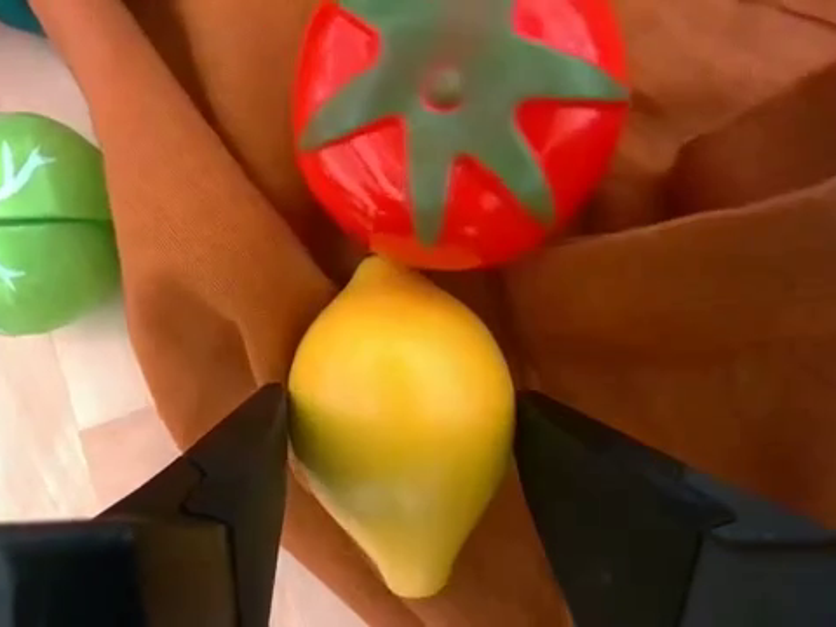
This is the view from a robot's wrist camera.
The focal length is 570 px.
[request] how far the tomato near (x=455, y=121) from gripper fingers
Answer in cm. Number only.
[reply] 5.6
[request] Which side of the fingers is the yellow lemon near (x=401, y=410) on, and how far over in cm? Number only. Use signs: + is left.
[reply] 0.2
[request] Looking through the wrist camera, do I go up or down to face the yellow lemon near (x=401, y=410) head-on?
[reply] up
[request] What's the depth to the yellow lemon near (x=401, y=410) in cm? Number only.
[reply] 8.8
